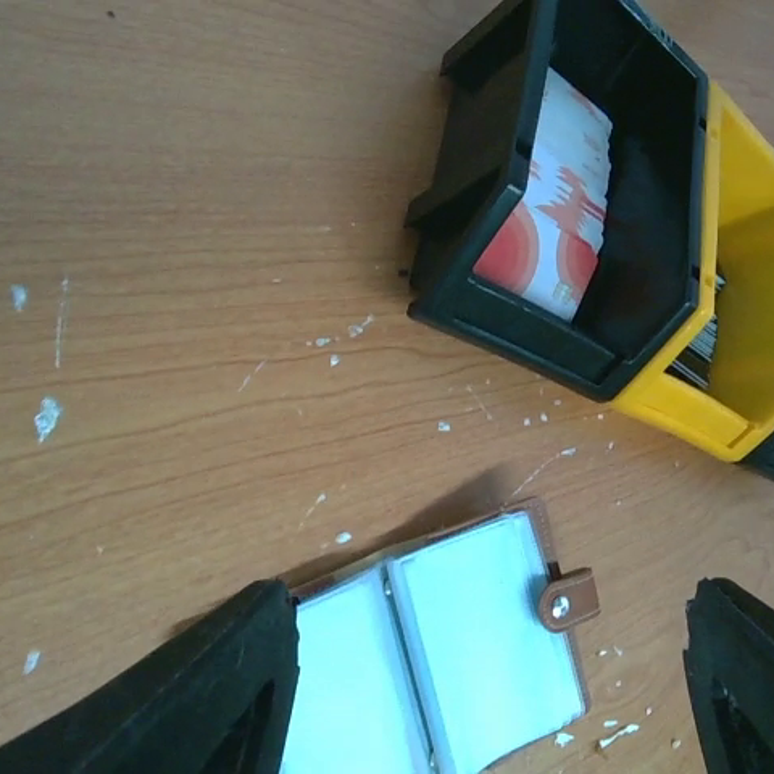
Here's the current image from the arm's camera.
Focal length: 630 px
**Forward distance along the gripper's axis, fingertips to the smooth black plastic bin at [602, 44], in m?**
Approx. 0.291 meters

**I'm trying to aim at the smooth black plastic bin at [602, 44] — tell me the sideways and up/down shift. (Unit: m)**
Right by 0.057 meters; up by 0.097 meters

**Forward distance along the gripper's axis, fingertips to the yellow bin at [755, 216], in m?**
Approx. 0.357 meters

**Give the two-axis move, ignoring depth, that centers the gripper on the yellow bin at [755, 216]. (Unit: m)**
Right by 0.177 meters; up by 0.001 meters

